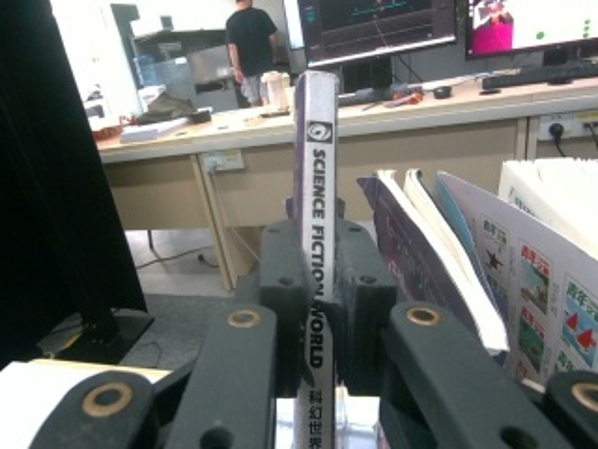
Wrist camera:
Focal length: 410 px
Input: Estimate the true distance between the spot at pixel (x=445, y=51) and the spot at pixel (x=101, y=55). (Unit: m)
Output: 4.13 m.
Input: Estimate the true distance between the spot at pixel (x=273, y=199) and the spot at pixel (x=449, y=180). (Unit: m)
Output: 1.41 m.
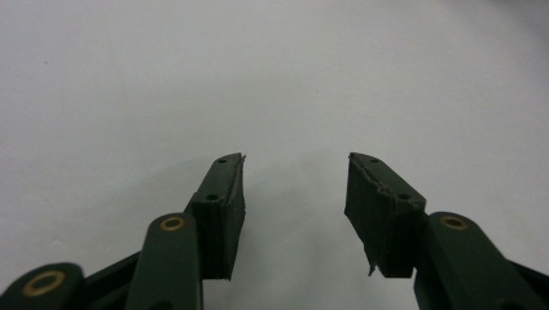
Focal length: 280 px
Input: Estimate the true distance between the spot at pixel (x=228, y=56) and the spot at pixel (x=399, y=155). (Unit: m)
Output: 0.11 m.
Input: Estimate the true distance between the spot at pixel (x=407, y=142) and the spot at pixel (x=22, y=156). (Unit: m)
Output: 0.18 m.
